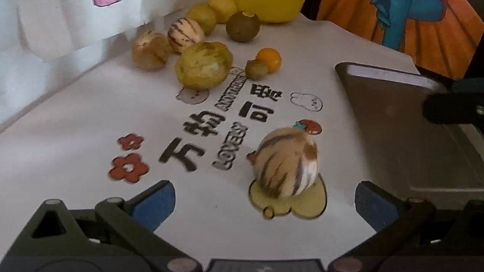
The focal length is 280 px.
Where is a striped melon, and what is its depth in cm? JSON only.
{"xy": [286, 155], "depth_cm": 18.8}
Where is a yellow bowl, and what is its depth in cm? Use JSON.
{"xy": [276, 2], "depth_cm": 52.3}
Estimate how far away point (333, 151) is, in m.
0.267
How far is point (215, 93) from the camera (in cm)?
31.0
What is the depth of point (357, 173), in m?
0.244
